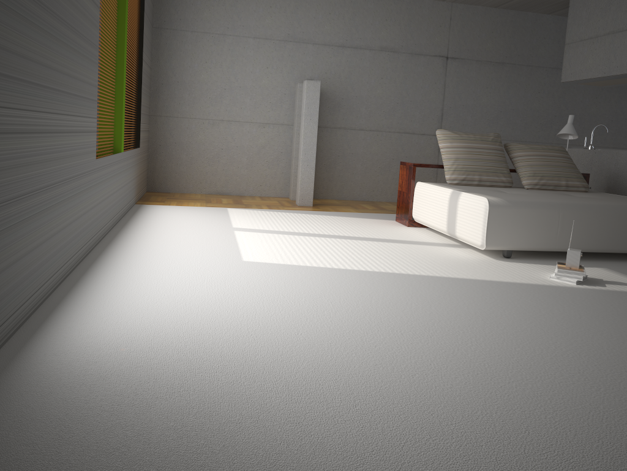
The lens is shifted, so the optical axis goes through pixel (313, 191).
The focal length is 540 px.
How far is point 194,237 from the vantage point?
4.69 m

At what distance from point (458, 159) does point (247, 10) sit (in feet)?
12.8

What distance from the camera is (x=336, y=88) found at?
8.18m

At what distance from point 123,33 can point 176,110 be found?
107 inches

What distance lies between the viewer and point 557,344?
2.65m

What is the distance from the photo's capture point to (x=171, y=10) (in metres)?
7.59

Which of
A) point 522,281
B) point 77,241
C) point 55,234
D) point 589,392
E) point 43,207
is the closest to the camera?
point 589,392

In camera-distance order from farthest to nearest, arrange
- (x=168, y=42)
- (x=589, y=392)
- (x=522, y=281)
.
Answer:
(x=168, y=42)
(x=522, y=281)
(x=589, y=392)

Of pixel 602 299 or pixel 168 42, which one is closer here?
pixel 602 299

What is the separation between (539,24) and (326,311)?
298 inches

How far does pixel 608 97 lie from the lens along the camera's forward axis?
9.12m

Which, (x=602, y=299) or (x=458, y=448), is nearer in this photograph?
(x=458, y=448)

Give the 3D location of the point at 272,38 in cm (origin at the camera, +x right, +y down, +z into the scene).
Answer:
(-59, -224, 791)

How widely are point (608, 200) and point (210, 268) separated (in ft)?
12.4

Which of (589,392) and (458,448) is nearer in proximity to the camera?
(458,448)

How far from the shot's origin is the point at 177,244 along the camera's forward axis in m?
4.37

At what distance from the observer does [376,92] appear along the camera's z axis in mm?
8307

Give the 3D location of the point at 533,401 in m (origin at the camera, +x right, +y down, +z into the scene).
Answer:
(0.82, 0.78, 2.03)

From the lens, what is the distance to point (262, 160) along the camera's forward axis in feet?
26.5

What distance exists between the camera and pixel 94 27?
12.1ft

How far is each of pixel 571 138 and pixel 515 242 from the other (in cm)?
278

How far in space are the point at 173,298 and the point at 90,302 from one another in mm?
419

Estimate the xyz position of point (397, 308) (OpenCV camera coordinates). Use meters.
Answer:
(0.47, 0.66, 3.05)
